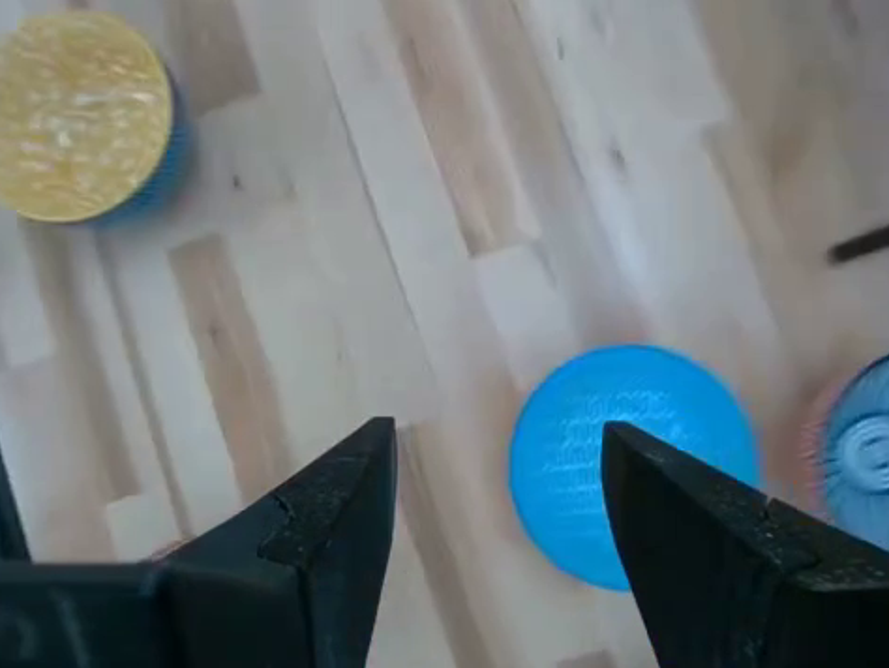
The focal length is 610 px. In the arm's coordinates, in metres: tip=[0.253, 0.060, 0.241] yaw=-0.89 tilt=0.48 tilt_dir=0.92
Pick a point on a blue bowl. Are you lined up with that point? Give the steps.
Blue bowl: at (565, 458)
Going straight down, the gripper lands at: (518, 422)
Gap right in the picture ≈ 0.022 m
Gap up in the picture ≈ -0.017 m
Picture right, in the arm's axes = (cos(yaw), sin(yaw)) = (cos(-0.89), sin(-0.89)) = (0.629, -0.777)
Picture up, in the arm's axes = (-sin(yaw), cos(yaw)) = (0.777, 0.629)
Move = gap right · picture right + gap up · picture up = 0.022 · (0.629, -0.777) + (-0.017) · (0.777, 0.629) = (0.001, -0.028) m
Target = tip + move = (0.253, 0.060) + (0.001, -0.028) = (0.254, 0.032) m
Length of the move = √(0.001² + (-0.028)²) = 0.028 m
Lined up (within 0.02 m)? 0.028 ≥ 0.02, so no
